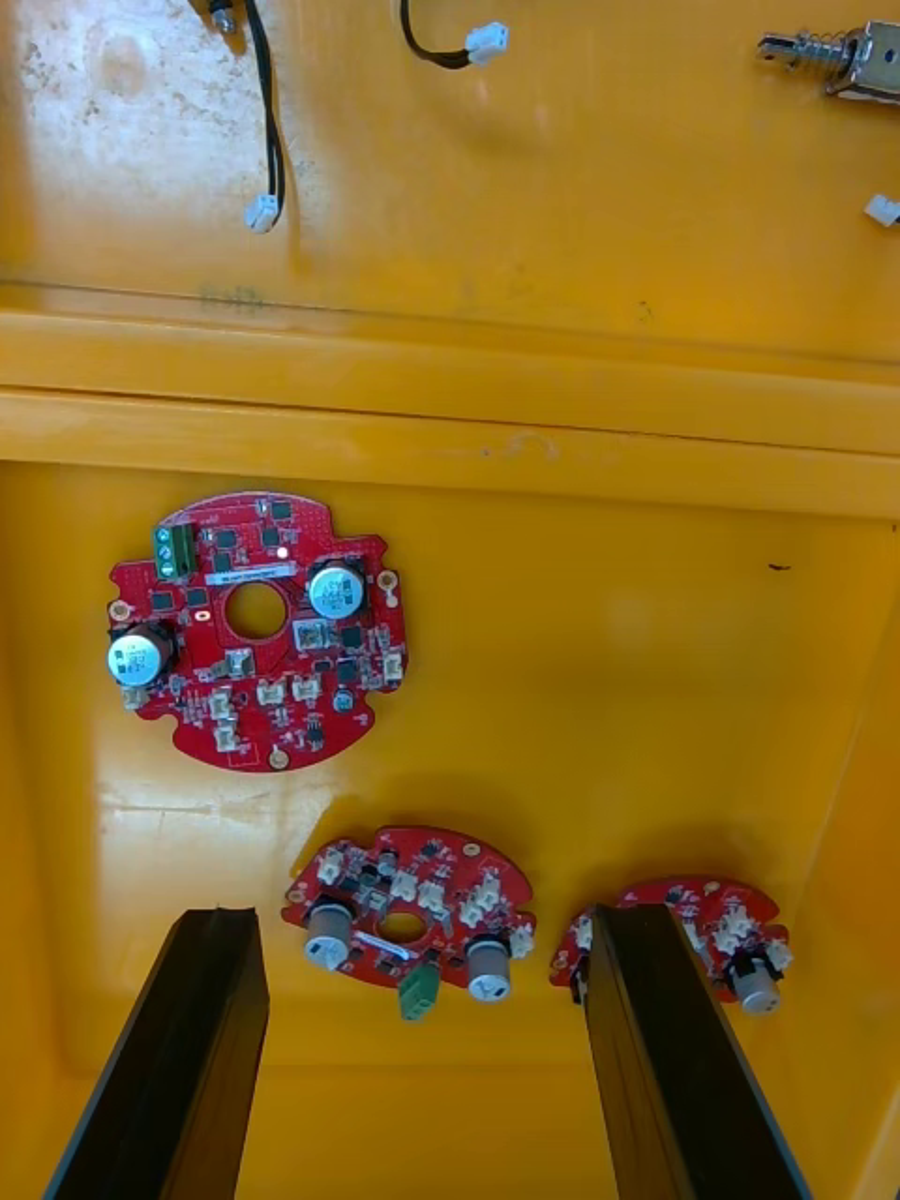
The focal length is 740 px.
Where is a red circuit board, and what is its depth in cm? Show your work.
Location: (282, 544)
Opposite edges: (238, 493), (278, 769)
Size in pixels = √((278 − 238)² + (769 − 493)²) = 279 px
Actual size ≈ 9.2 cm
Distance = focal length × actual size ÷ size in pixels = 740 × 9.2 ÷ 279 = 24.4 cm
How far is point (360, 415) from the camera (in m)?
0.158
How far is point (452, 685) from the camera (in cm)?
25.6
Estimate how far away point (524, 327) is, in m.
0.216
